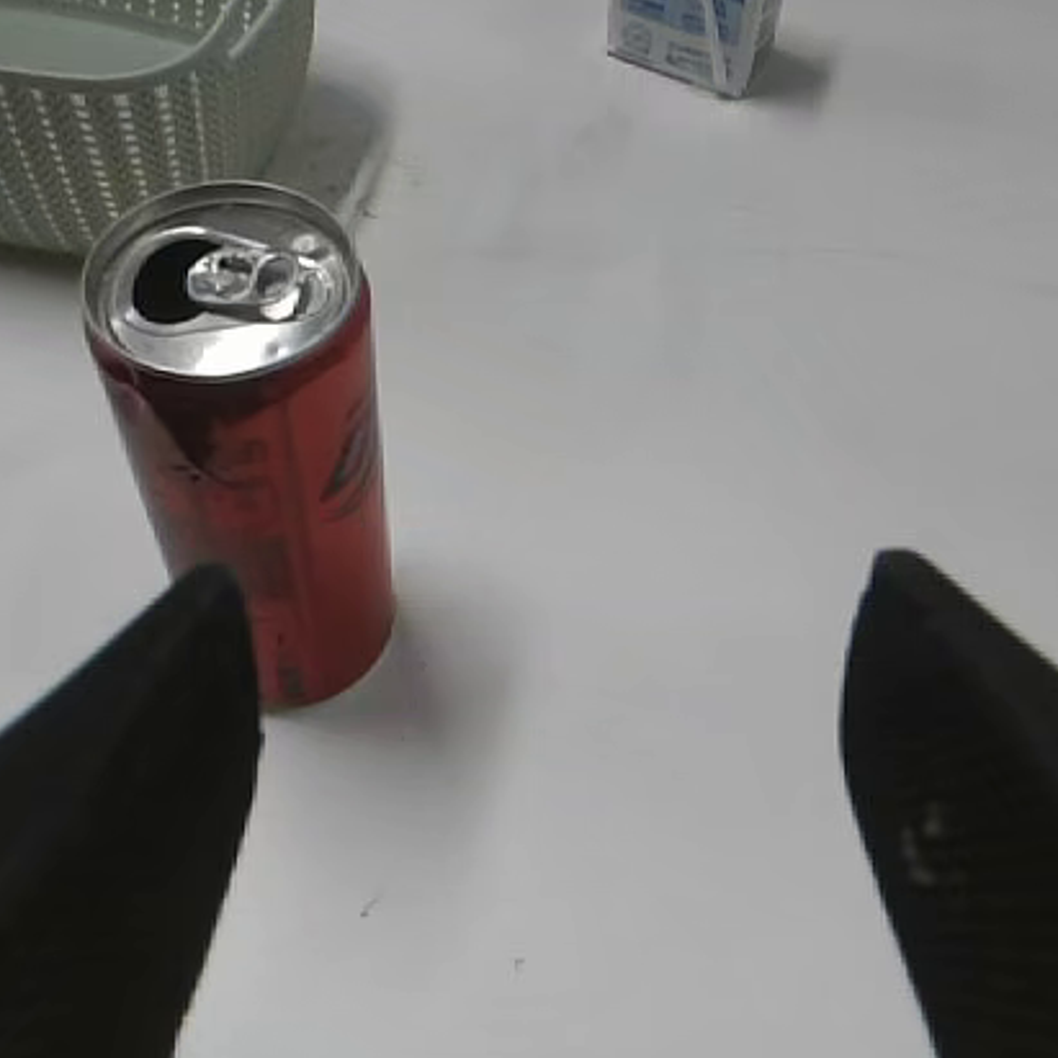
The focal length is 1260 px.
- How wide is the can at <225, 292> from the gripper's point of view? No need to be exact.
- Best guess: 5 cm.
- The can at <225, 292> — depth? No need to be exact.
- The depth is 24 cm.
